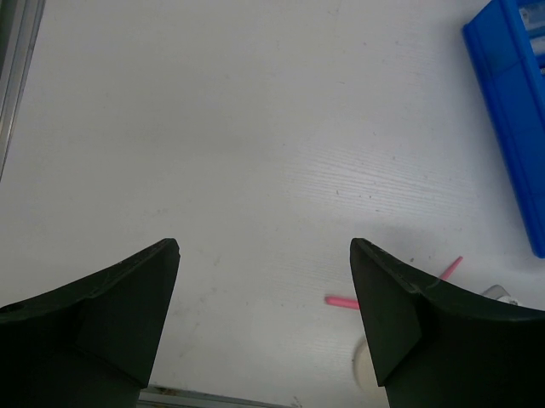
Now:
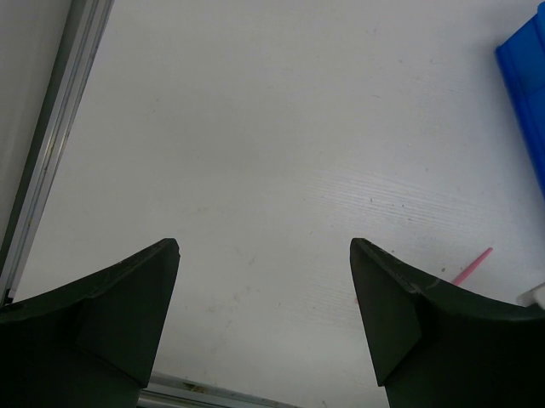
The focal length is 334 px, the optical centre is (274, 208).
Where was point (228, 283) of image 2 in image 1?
[193, 285]
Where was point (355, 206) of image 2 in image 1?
[321, 199]
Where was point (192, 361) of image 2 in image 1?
[161, 366]
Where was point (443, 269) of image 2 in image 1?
[411, 259]
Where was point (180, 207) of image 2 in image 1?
[138, 210]
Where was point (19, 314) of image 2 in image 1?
on the gripper
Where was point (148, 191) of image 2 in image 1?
[103, 194]
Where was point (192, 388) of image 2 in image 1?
[164, 391]
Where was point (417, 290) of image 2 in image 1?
on the gripper
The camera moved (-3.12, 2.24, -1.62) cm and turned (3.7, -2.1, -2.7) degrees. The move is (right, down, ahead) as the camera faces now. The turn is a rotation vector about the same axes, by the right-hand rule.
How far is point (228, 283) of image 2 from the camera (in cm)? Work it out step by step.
Same point in image 1: (193, 285)
Lens distortion: small
Without the rotation = (193, 285) rotated by (-3.7, 2.1, 2.7) degrees = (201, 304)
Parallax in x = 201 - 228 = -27 px
Pixels from centre = 201 - 274 = -73 px
Depth = (focal length × move right - pixels from centre × move ahead) / parallax = (334 × (-3.12) - (-73) × (-1.62)) / (-27) = (-1042.08 - 118.26) / (-27) = -1160.34 / (-27) = 43.0 cm
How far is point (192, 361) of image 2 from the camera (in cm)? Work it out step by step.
Same point in image 1: (161, 366)
Lens distortion: small
Without the rotation = (161, 366) rotated by (-3.7, 2.1, 2.7) degrees = (163, 386)
Parallax in x = 163 - 192 = -29 px
Pixels from centre = 163 - 274 = -111 px
Depth = (focal length × move right - pixels from centre × move ahead) / parallax = (334 × (-3.12) - (-111) × (-1.62)) / (-29) = (-1042.08 - 179.82) / (-29) = -1221.9 / (-29) = 42.1 cm
